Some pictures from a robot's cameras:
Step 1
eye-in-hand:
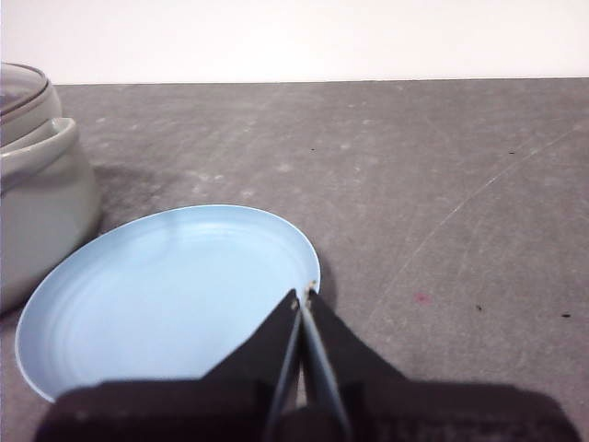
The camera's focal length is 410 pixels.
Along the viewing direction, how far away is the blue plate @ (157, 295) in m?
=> 0.31 meters
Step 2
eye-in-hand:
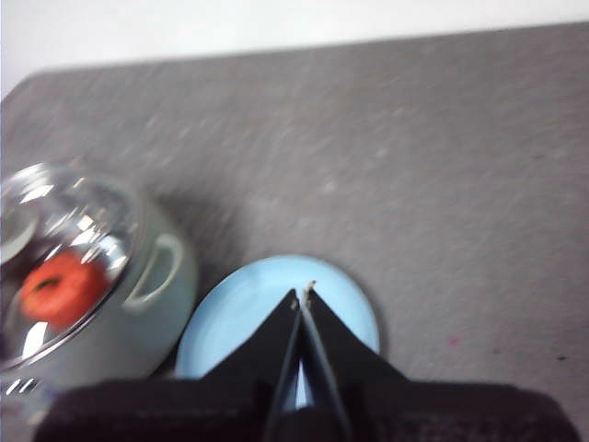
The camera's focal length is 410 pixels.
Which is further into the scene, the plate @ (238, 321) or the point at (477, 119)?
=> the point at (477, 119)
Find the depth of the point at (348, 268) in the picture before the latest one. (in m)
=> 0.33 meters
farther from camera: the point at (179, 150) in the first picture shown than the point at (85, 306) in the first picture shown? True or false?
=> true
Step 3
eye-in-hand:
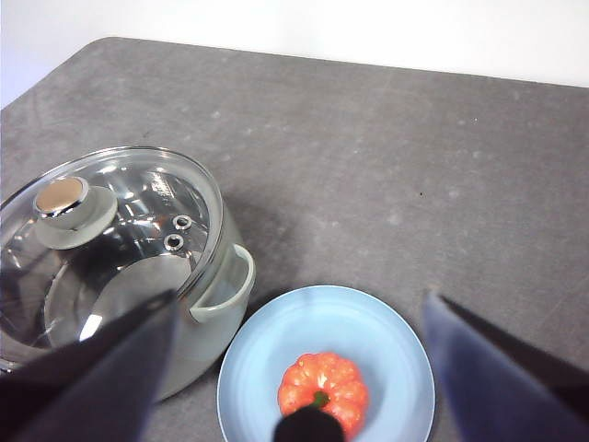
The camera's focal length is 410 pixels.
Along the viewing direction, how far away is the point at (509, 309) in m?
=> 0.43 meters
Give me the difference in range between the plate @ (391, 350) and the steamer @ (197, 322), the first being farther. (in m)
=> 0.06 meters
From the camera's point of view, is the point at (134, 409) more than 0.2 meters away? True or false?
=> false
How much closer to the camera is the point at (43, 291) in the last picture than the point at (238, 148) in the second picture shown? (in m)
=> 0.21 meters
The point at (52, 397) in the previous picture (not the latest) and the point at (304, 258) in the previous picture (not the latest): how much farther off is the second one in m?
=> 0.12 meters
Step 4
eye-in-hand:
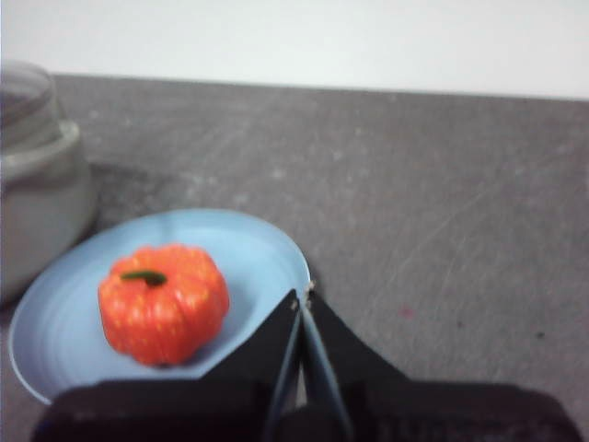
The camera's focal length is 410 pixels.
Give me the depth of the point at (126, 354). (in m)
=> 0.26 meters
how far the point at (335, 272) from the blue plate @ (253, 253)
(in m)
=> 0.07 meters
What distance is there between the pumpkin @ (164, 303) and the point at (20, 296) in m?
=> 0.14 meters
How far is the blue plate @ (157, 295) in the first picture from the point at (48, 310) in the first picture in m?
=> 0.07 meters
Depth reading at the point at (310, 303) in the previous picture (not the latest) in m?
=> 0.45 meters
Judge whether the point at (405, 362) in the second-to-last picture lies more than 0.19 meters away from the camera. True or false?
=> true
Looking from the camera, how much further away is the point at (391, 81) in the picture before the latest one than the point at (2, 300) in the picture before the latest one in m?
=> 0.34 meters
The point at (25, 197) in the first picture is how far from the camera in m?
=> 0.28 meters
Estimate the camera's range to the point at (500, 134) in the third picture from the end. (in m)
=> 0.53 meters
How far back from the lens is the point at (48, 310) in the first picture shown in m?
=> 0.29 meters
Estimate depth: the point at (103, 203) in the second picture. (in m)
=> 0.47 meters
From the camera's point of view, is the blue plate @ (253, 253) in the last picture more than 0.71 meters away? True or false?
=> false
